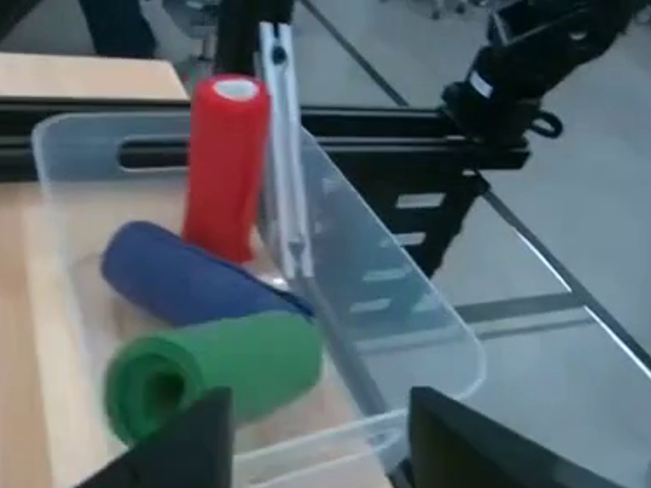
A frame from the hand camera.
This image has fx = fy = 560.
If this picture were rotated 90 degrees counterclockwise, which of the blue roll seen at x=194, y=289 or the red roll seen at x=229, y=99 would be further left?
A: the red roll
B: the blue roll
A
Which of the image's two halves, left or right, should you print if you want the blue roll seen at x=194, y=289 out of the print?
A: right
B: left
A
